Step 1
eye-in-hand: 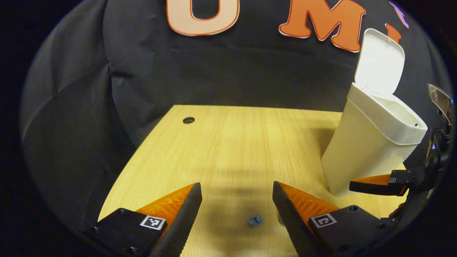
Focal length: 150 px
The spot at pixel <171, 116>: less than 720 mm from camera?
Yes.
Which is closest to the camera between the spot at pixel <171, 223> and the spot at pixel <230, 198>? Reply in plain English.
Of the spot at pixel <171, 223> and the spot at pixel <230, 198>, nearest the camera position is the spot at pixel <171, 223>.
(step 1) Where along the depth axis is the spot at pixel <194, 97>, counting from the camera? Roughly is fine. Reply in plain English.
The z-distance from the camera to the spot at pixel <194, 97> is 496 mm.
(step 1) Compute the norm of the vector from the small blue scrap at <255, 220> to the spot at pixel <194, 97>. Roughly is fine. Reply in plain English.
The Euclidean distance from the small blue scrap at <255, 220> to the spot at pixel <194, 97> measures 457 mm.
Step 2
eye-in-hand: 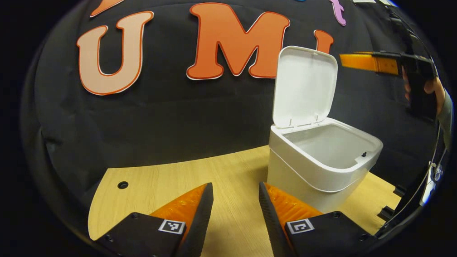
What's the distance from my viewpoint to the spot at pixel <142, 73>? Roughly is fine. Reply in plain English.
Along the camera's viewing axis, the spot at pixel <142, 73> is 335 mm out.
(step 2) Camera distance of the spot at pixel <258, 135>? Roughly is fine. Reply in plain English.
The distance between the lens and the spot at pixel <258, 135> is 614 mm.
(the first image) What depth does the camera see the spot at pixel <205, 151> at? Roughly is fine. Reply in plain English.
The distance between the lens and the spot at pixel <205, 151> is 315 mm.
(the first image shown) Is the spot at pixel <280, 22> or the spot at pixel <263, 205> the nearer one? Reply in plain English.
Looking at the spot at pixel <280, 22> and the spot at pixel <263, 205>, what sits nearer the lens is the spot at pixel <263, 205>.
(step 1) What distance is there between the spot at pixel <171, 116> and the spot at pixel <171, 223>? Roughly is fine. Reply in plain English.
The estimated distance from the spot at pixel <171, 223> to the spot at pixel <171, 116> is 418 mm.
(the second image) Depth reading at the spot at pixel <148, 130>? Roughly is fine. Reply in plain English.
The spot at pixel <148, 130> sits 440 mm from the camera.
